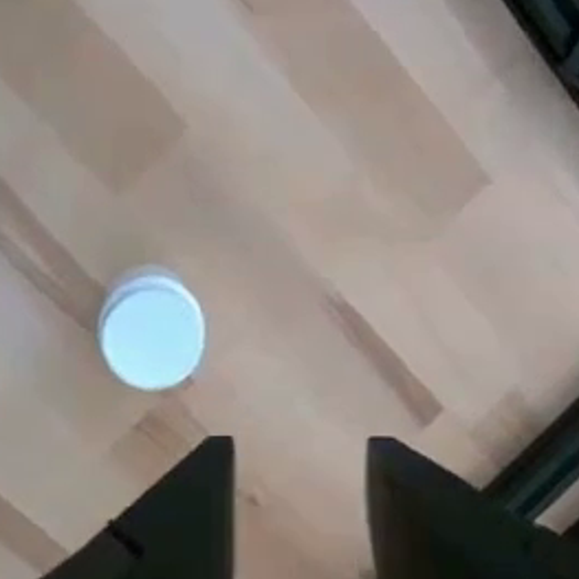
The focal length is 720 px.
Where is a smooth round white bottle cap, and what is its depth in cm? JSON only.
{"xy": [153, 315], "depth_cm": 24.7}
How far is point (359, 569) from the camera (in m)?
0.372
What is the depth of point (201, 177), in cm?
31.1
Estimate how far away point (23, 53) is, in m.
0.292
